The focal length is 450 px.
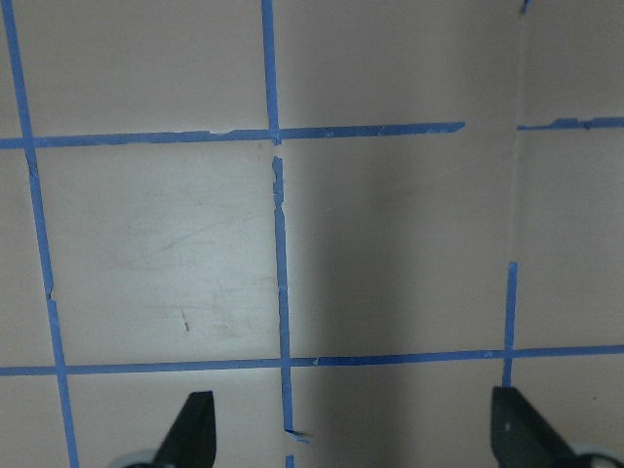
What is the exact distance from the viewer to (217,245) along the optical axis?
0.462 metres

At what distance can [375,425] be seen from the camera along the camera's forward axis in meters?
0.504

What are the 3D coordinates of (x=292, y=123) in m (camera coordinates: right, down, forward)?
(-0.022, -0.110, 0.440)

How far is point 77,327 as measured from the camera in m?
0.477

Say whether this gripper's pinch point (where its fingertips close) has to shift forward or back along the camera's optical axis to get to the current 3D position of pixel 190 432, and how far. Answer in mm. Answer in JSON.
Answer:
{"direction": "back", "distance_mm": 40}

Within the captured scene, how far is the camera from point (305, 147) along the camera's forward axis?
44.5 cm

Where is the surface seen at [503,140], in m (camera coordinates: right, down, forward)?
(0.187, -0.094, 0.446)

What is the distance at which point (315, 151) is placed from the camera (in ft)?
1.462

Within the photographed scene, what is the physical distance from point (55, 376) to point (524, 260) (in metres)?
0.514

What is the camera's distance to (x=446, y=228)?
46.2 cm

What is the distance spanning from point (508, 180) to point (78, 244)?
0.440m

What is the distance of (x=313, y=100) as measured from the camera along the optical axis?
0.436m

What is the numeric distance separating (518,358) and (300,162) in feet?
1.035

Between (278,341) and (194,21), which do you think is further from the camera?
(278,341)

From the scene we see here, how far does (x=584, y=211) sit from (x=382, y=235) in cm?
20.8

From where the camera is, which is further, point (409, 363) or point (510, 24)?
point (409, 363)

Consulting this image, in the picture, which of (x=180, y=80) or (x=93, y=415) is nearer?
(x=180, y=80)

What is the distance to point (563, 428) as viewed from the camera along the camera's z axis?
1.672ft

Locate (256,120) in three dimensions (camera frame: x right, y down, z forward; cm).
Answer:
(-5.6, -11.2, 43.9)

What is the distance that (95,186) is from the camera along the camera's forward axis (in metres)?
0.449

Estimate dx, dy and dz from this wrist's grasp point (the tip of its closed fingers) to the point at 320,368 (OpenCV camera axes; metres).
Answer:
(-0.006, 0.086, 0.329)

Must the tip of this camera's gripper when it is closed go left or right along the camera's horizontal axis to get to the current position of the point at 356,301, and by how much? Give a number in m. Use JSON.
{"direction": "right", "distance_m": 0.032}

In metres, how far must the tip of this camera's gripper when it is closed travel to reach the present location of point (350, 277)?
0.312

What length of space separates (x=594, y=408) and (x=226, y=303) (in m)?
0.425

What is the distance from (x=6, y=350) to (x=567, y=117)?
2.054ft
